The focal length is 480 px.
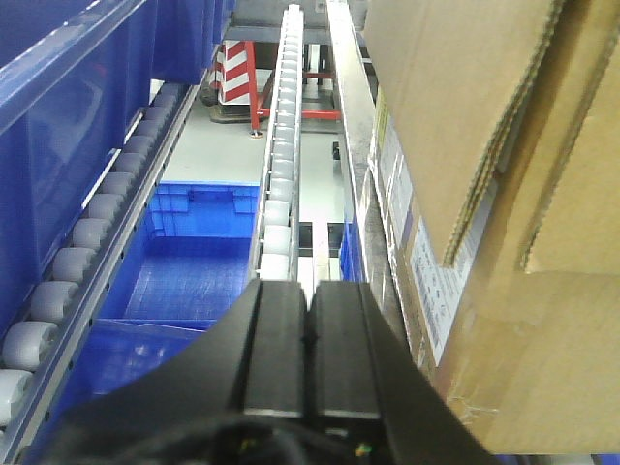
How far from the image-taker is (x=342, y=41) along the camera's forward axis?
0.75 m

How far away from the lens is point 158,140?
0.55m

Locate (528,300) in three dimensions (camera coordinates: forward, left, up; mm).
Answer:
(186, -87, -34)

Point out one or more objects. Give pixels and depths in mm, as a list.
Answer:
- box (523, 194): 159 mm

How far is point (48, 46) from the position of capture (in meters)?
0.28

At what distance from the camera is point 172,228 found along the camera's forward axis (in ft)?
3.93

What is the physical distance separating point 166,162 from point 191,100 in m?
0.15

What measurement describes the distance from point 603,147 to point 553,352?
4.08 inches

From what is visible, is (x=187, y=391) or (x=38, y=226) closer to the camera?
(x=187, y=391)

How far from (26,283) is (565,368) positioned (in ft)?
1.10

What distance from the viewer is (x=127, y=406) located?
0.06m

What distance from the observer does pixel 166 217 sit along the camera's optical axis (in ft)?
3.87

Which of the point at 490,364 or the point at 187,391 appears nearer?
the point at 187,391

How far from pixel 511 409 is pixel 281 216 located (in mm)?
260

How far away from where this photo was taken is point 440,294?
236mm

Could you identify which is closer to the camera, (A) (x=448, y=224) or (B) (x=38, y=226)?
(A) (x=448, y=224)

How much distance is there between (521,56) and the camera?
148 mm

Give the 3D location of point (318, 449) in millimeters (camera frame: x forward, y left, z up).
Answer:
(66, -2, -32)
